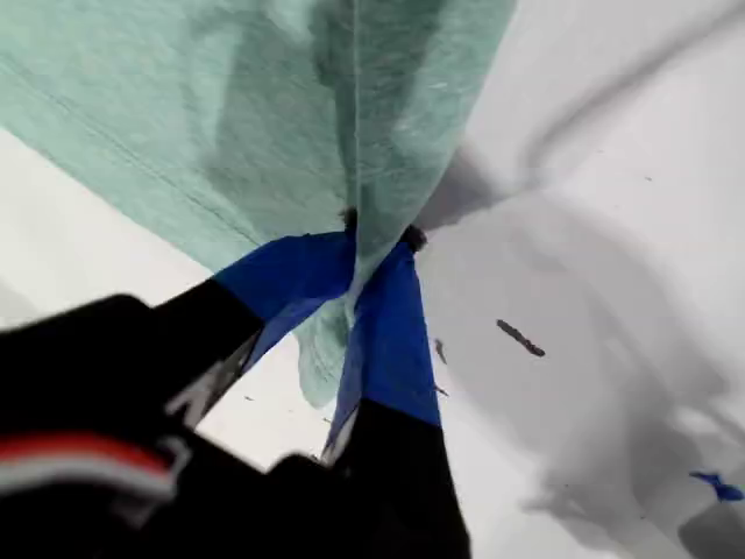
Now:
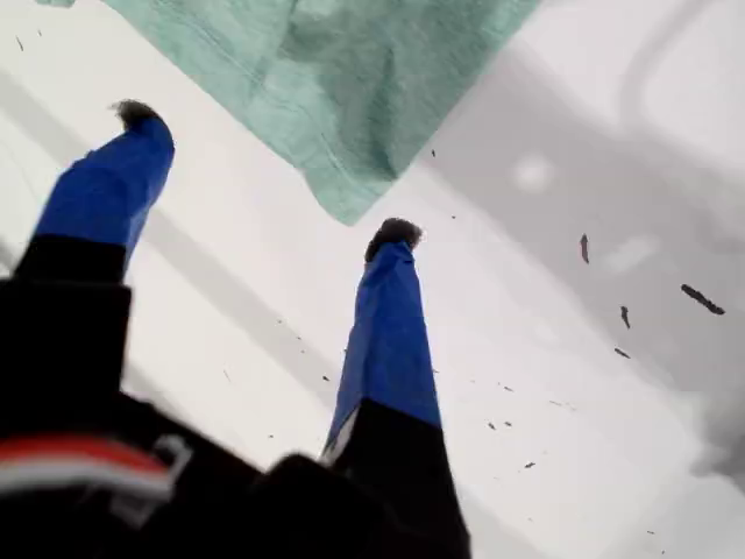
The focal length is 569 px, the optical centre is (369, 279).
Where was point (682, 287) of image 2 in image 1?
[498, 322]
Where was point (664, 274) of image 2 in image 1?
[477, 309]
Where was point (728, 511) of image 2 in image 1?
[563, 547]
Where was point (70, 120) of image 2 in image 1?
out of view
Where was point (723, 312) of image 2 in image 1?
[543, 354]
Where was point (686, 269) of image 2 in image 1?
[500, 306]
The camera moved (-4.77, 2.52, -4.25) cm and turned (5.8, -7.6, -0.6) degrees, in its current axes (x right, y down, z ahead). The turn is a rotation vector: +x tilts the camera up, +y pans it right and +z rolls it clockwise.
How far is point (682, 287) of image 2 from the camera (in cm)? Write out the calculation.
Same point in image 1: (498, 322)
Lens distortion: small
Corrected for the turn = (498, 322) rotated by (-5.8, 7.6, 0.6) degrees = (582, 385)
Disparity in x = 582 - 682 = -100 px
Pixels from centre = 582 - 369 = 213 px
Depth = (focal length * move right - pixels from centre * move ahead) / disparity = (569 * (-4.77) - 213 * (-4.25)) / (-100) = (-2714.13 - (-905.25)) / (-100) = -1808.88 / (-100) = 18.1 cm
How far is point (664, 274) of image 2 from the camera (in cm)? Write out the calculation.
Same point in image 1: (477, 309)
Lens distortion: small
Corrected for the turn = (477, 309) rotated by (-5.8, 7.6, 0.6) degrees = (559, 371)
Disparity in x = 559 - 664 = -105 px
Pixels from centre = 559 - 369 = 190 px
Depth = (focal length * move right - pixels from centre * move ahead) / disparity = (569 * (-4.77) - 190 * (-4.25)) / (-105) = (-2714.13 - (-807.5)) / (-105) = -1906.63 / (-105) = 18.2 cm
